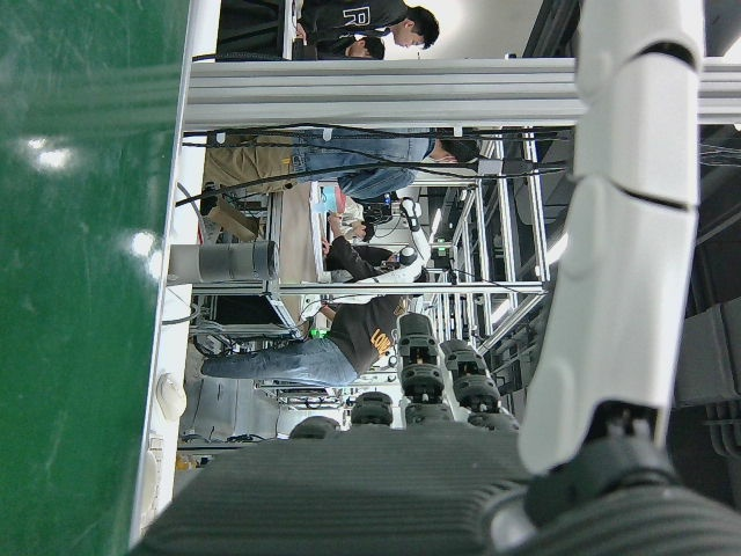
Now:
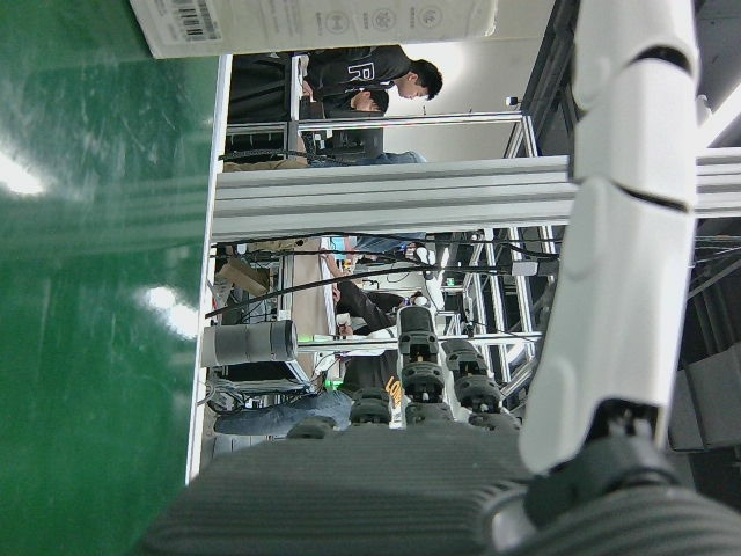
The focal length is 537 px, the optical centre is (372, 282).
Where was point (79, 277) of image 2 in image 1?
[54, 47]
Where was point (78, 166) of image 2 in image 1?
out of view
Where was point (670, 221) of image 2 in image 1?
on the gripper
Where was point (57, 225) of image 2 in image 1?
out of view
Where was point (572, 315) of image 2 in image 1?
on the gripper
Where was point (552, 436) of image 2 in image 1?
on the gripper
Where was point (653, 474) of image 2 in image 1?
on the gripper
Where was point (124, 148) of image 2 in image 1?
out of view
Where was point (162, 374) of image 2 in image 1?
[133, 187]
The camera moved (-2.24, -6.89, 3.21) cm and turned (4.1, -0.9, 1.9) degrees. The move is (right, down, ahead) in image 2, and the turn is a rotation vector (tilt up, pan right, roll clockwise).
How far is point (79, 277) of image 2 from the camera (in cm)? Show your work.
Same point in image 1: (54, 47)
Lens distortion: small
Without the rotation = (54, 47) rotated by (-4.1, 0.9, -1.9) degrees = (67, 103)
Disparity in y = 103 - 277 = -174 px
Pixels from centre = 103 - 282 = -179 px
Depth = (focal length * move down - pixels from centre * move ahead) / disparity = (537 * (-6.89) - (-179) * 3.21) / (-174) = (-3699.93 - (-574.59)) / (-174) = -3125.34 / (-174) = 18.0 cm
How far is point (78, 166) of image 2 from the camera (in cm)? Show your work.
Same point in image 1: out of view, so can't triangulate
Depth by eye ~ 17.9 cm
